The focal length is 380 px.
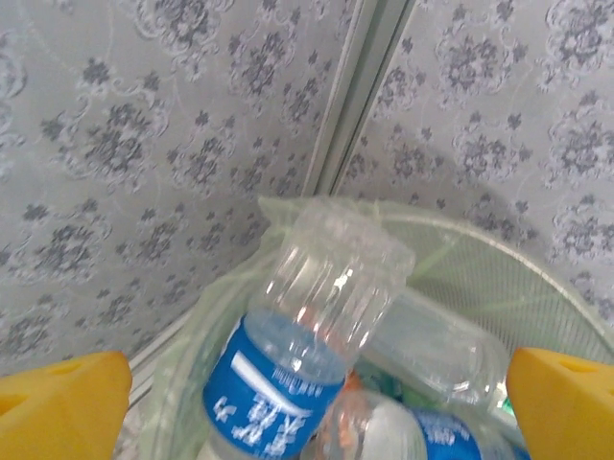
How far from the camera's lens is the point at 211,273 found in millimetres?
486

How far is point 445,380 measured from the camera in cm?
22.9

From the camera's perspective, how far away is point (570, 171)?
0.307m

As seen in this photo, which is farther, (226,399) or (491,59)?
(491,59)

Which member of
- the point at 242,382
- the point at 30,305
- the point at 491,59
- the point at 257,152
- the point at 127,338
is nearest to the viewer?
the point at 242,382

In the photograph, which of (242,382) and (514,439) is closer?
(242,382)

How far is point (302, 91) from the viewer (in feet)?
1.115

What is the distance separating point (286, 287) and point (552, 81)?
10.00 inches

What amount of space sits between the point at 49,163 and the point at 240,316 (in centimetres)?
12.6

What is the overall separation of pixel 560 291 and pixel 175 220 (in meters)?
0.292

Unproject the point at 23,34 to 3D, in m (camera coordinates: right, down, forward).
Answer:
(-0.111, -0.075, 0.143)

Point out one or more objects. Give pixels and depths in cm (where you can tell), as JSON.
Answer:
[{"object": "bin", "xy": [537, 278], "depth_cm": 23.6}, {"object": "clear bottle", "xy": [307, 307]}]

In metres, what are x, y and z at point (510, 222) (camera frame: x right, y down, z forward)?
(0.201, -0.008, 0.377)

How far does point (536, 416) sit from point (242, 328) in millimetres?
130

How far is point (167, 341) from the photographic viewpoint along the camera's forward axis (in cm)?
45.1

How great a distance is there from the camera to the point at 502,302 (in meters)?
0.263

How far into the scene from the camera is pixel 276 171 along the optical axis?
42.0 centimetres

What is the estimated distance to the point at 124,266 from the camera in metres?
0.313
